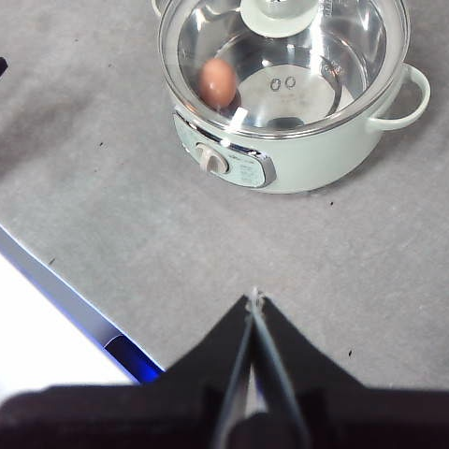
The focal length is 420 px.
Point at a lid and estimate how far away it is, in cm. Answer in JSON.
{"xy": [344, 56], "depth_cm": 47.7}
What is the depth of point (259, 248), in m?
0.474
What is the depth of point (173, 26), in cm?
43.0
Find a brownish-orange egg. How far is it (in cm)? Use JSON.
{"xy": [218, 83], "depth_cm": 46.6}
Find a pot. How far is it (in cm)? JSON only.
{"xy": [325, 154], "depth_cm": 40.3}
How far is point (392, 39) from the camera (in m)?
0.402
